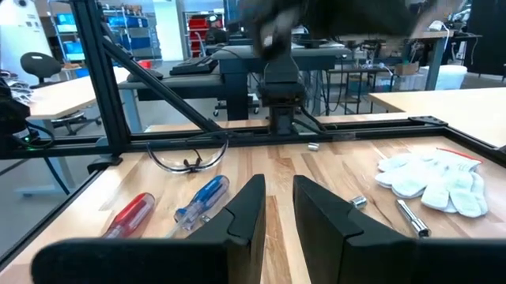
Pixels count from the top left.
alignment offset from the gripper axis to the screwdriver @ (127,221)	0.171 meters left; 0.147 meters down
fingertips to the screwdriver @ (127,221) along approach axis	0.166 meters
